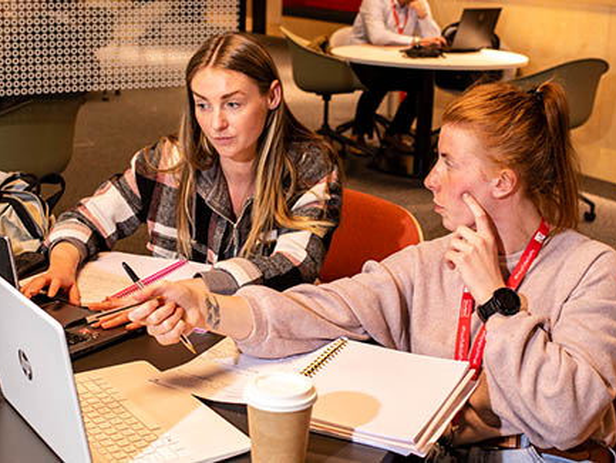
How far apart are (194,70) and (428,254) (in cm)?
70

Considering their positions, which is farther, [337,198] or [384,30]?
[384,30]

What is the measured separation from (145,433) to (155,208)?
941 millimetres

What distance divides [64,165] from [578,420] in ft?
10.5

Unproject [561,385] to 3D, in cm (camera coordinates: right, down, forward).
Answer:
(37, 23, 134)

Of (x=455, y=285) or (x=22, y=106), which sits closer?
(x=455, y=285)

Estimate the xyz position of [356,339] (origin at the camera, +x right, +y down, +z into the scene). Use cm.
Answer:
(8, 19, 158)

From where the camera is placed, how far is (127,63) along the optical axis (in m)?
3.59

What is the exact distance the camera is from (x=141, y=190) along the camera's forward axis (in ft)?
6.97

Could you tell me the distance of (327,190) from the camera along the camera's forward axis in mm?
2035

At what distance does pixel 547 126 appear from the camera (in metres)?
1.62

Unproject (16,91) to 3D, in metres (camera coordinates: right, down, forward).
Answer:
(-1.12, -0.54, 3.51)

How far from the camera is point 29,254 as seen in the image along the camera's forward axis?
1.99m

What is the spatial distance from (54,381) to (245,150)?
102 cm

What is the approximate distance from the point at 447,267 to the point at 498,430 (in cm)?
33

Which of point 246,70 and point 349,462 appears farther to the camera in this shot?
point 246,70

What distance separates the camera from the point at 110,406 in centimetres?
132

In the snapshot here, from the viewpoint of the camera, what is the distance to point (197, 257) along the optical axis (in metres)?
2.12

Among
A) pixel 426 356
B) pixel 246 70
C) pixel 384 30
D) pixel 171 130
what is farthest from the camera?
pixel 384 30

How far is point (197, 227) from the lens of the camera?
211cm

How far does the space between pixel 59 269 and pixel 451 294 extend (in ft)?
2.54

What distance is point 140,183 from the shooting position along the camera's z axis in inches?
83.5

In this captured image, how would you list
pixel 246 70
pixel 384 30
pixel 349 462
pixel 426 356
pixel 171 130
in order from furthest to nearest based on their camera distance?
pixel 384 30, pixel 171 130, pixel 246 70, pixel 426 356, pixel 349 462
